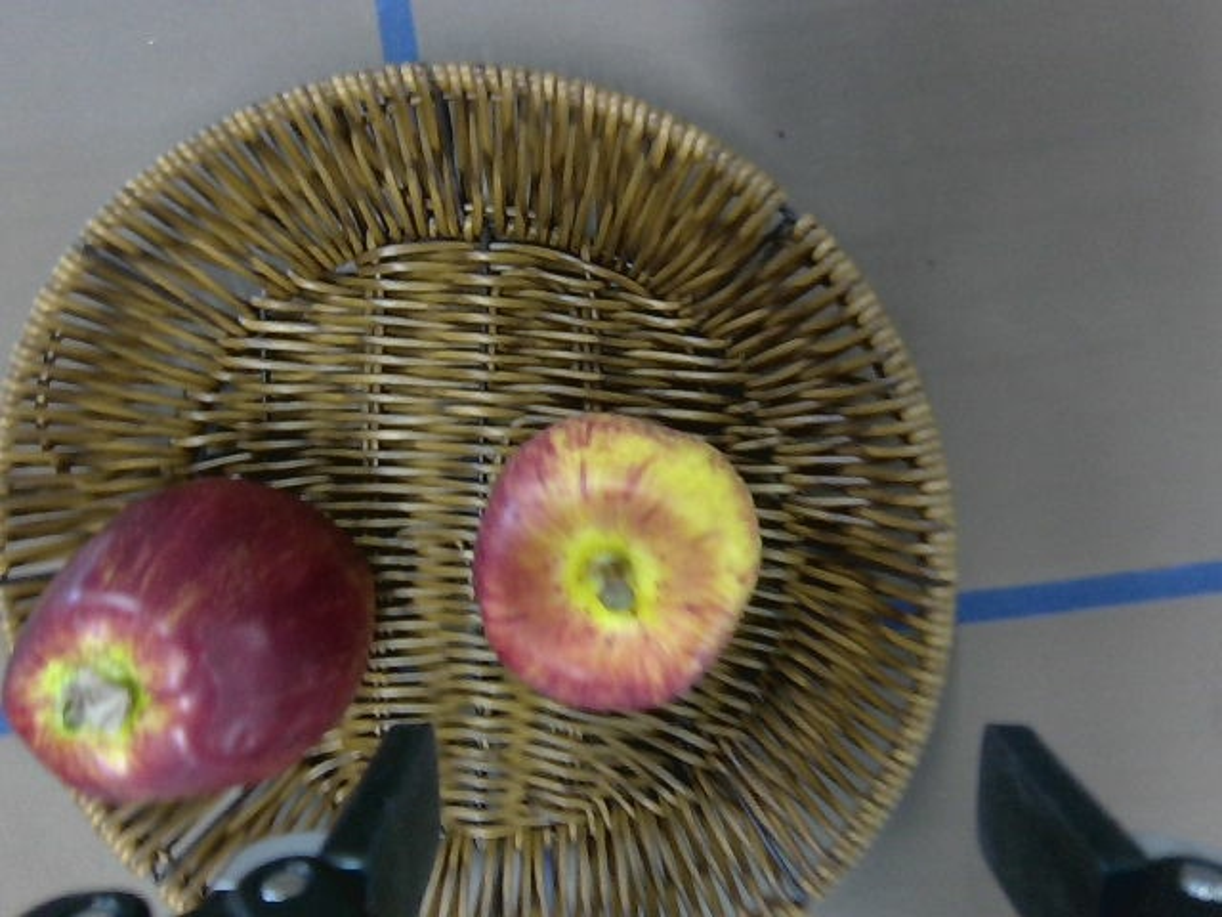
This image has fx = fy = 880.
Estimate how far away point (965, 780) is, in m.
0.27
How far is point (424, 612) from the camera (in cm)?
25.8
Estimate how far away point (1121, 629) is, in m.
0.26
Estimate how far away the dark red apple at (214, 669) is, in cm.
20.3
